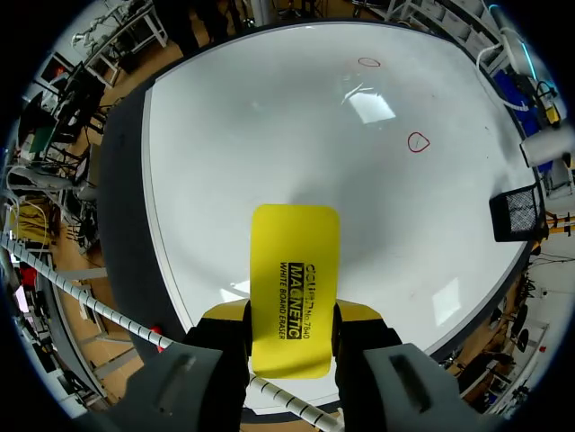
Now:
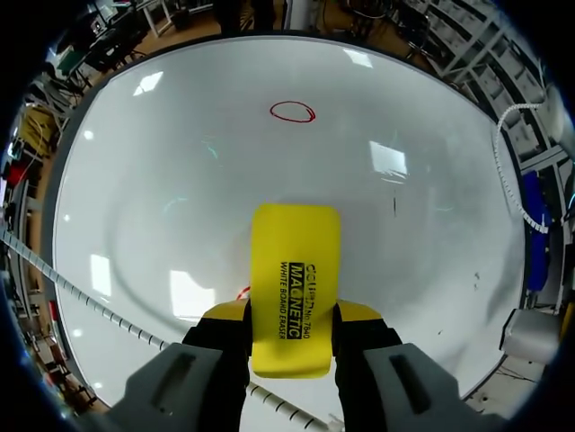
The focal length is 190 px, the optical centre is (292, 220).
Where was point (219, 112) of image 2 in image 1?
[332, 64]
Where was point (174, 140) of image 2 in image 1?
[315, 80]
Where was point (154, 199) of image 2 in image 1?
[328, 109]
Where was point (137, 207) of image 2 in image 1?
[315, 117]
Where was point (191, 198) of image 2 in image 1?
[355, 103]
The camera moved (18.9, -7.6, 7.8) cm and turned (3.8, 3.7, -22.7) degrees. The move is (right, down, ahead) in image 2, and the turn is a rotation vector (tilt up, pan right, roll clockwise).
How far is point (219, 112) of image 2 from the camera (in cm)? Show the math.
Same point in image 1: (332, 64)
Lens distortion: too large to triangulate
Estimated depth ≈ 14.2 cm
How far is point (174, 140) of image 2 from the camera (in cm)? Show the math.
Same point in image 1: (315, 80)
Lens distortion: too large to triangulate
Estimated depth ≈ 13.5 cm
